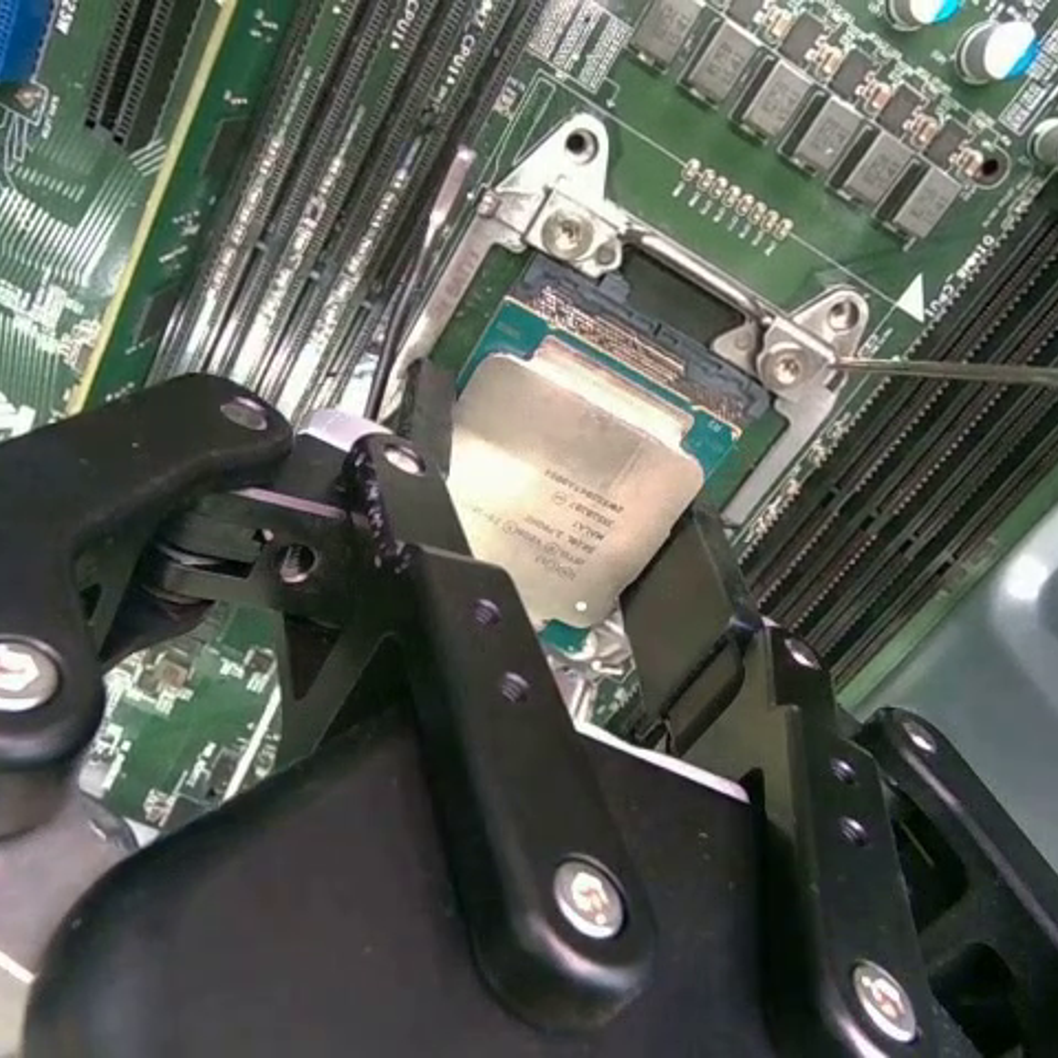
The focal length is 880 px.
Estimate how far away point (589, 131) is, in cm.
14.6
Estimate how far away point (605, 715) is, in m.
0.204
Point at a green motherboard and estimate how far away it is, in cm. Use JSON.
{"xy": [73, 203], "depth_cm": 15.3}
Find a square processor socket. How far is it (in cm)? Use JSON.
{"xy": [574, 474], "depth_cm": 14.3}
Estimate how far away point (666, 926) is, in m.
0.071
